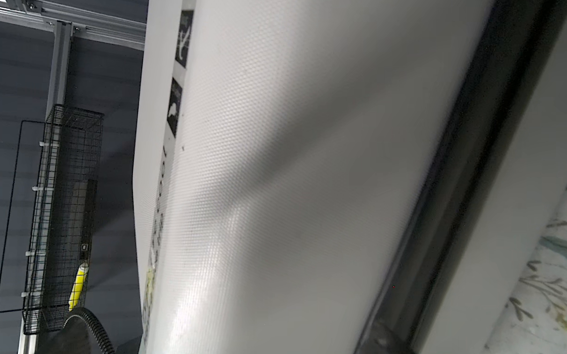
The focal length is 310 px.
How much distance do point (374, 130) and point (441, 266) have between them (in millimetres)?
75

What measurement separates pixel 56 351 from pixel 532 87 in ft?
0.574

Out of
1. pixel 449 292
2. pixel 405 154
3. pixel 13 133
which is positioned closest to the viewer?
pixel 405 154

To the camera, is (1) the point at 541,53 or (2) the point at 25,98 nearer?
(1) the point at 541,53

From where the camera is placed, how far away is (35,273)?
0.566 meters

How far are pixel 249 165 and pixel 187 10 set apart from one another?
6.7 centimetres

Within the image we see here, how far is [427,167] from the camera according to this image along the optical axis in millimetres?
133

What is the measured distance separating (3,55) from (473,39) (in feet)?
2.740

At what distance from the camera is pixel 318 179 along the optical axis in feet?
0.375

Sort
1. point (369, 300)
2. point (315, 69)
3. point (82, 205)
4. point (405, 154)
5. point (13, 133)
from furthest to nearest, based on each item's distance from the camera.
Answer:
1. point (13, 133)
2. point (82, 205)
3. point (369, 300)
4. point (405, 154)
5. point (315, 69)

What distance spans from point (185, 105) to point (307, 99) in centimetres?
4.7

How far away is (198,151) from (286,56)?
0.145 feet

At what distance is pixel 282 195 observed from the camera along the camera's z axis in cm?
11.1

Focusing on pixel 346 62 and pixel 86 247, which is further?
pixel 86 247

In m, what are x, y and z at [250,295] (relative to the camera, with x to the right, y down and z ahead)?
(-0.014, 0.043, 0.123)

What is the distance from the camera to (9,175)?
569 millimetres

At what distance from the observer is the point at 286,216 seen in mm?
115

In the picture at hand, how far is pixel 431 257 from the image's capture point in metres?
0.152

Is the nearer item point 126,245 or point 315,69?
point 315,69

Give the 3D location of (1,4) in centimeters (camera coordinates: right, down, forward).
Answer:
(-60.4, -34.8, 56.3)

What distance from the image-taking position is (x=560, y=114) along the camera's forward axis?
0.161 m

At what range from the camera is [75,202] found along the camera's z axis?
2.022 feet

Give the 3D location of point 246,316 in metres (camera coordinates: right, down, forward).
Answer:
(-0.016, 0.051, 0.126)
